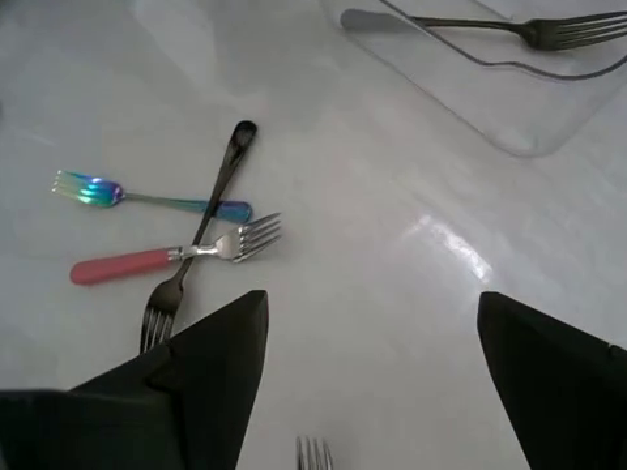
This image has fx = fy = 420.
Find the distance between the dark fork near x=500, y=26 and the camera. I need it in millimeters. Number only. 315
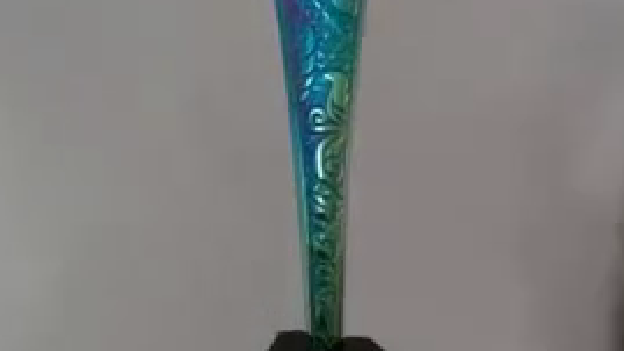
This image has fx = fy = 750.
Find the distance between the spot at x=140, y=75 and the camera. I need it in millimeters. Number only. 321
